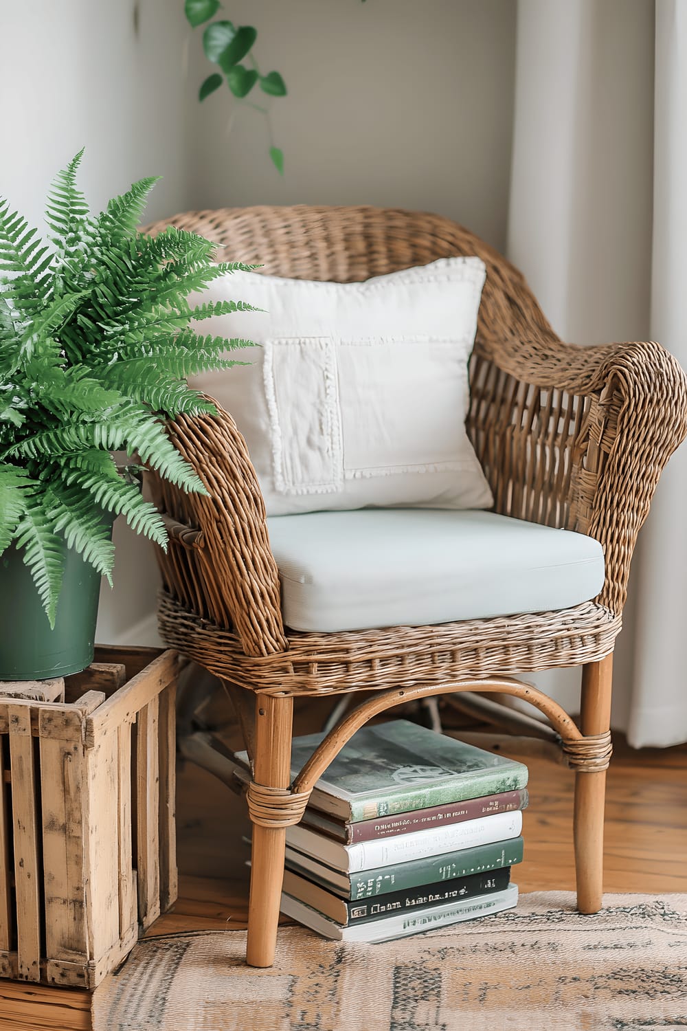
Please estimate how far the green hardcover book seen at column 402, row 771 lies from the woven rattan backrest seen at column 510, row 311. 0.7 meters
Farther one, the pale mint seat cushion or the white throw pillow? the white throw pillow
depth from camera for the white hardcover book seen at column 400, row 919 1.8 meters
